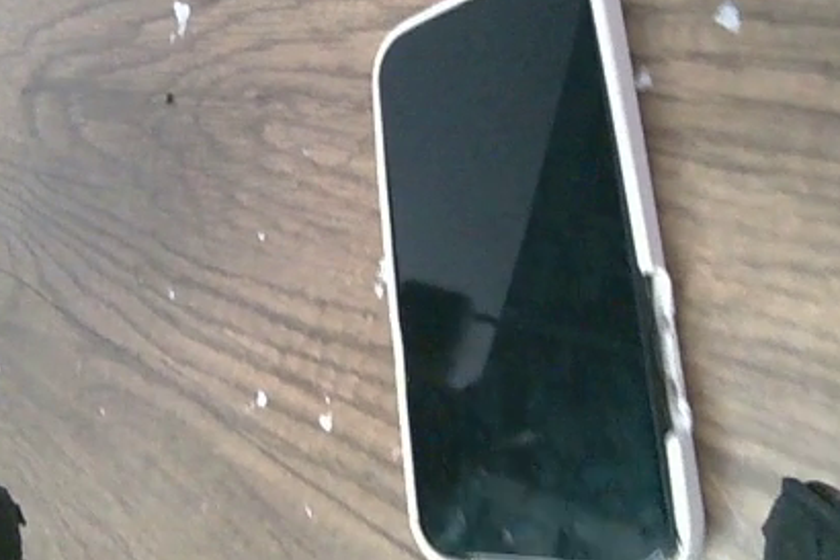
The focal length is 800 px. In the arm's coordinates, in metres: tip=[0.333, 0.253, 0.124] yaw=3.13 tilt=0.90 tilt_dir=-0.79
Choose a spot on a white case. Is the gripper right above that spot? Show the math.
White case: pixel (681, 464)
Spot straight below the gripper: (724, 450)
Gap right in the image ~ -0.006 m
Gap up in the image ~ -0.002 m
Image right, in the arm's axes = (cos(yaw), sin(yaw)) = (cos(3.13), sin(3.13)) = (-1.000, 0.012)
Image up, in the arm's axes = (-sin(yaw), cos(yaw)) = (-0.012, -1.000)
Move = gap right * image right + gap up * image up = -0.006 * (-1.000, 0.012) + (-0.002) * (-0.012, -1.000) = (0.006, 0.002) m
New position = tip + move = (0.333, 0.253) + (0.006, 0.002) = (0.339, 0.255) m
Distance to move = sqrt(0.006**2 + 0.002**2) = 0.006 m
Lined up (within 0.02 m)? 0.006 < 0.02, so yes
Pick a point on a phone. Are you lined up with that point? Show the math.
Phone: pixel (550, 460)
Spot straight below the gripper: (724, 450)
Gap right in the image ~ -0.037 m
Gap up in the image ~ -0.003 m
Image right, in the arm's axes = (cos(yaw), sin(yaw)) = (cos(3.13), sin(3.13)) = (-1.000, 0.012)
Image up, in the arm's axes = (-sin(yaw), cos(yaw)) = (-0.012, -1.000)
Move = gap right * image right + gap up * image up = -0.037 * (-1.000, 0.012) + (-0.003) * (-0.012, -1.000) = (0.037, 0.003) m
New position = tip + move = (0.333, 0.253) + (0.037, 0.003) = (0.370, 0.256) m
Distance to move = sqrt(0.037**2 + 0.003**2) = 0.037 m
Lined up (within 0.02 m)? 0.037 >= 0.02, so no
